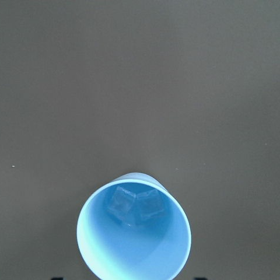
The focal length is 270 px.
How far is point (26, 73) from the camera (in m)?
0.28
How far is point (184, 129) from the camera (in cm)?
25.3
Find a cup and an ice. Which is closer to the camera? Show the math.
Cup: pixel (139, 252), depth ~ 22.7 cm
Ice: pixel (130, 205), depth ~ 26.3 cm
Depths: 22.7 < 26.3
Answer: cup
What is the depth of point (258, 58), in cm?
23.8
